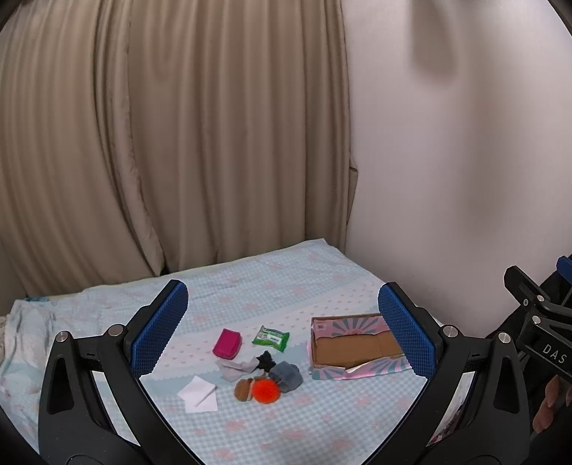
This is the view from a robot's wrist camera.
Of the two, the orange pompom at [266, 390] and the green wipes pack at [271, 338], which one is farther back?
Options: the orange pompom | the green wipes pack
the green wipes pack
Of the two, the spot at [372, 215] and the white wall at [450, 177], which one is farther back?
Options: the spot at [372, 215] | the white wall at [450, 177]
the spot at [372, 215]
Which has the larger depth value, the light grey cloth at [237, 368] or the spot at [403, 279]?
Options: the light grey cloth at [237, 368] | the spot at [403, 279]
the spot at [403, 279]
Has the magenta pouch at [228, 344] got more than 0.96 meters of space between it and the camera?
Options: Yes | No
No
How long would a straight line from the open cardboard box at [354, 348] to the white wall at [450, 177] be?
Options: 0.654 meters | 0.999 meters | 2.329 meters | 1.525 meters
0.654 meters
